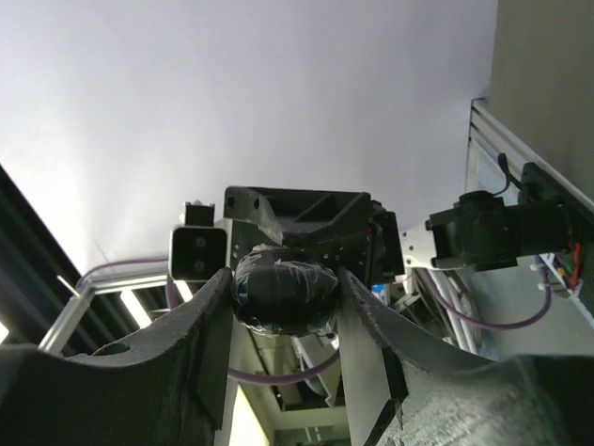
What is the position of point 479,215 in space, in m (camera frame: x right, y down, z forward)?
(0.199, -0.008, 0.399)

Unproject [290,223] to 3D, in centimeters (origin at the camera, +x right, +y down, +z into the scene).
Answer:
(-0.3, 0.0, 17.4)

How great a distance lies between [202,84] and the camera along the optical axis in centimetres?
62.8

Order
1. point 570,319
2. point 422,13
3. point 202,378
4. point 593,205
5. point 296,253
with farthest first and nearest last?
point 422,13 → point 570,319 → point 593,205 → point 296,253 → point 202,378

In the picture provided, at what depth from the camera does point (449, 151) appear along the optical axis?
0.711 meters

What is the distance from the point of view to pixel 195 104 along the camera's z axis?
649mm

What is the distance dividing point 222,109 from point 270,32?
0.153 m

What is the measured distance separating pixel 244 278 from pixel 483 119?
2.034 feet

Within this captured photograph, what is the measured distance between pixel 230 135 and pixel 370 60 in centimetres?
27.7

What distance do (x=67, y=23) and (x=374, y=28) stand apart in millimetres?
479

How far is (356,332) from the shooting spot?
0.352ft

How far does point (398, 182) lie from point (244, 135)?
320 millimetres

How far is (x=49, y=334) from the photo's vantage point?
77.7 centimetres

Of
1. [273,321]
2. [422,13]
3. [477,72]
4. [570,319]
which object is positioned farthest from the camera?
[477,72]

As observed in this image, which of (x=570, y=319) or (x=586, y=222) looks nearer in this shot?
(x=586, y=222)

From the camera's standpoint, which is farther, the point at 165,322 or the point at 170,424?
the point at 165,322

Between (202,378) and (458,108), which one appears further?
(458,108)

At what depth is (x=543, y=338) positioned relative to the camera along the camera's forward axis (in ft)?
1.710

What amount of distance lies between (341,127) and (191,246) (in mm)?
471

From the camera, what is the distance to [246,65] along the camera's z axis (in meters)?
0.611

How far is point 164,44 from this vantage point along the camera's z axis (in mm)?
589

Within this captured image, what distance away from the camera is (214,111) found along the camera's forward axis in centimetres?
65.7

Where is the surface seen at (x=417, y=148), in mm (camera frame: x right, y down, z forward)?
(232, -143, 706)
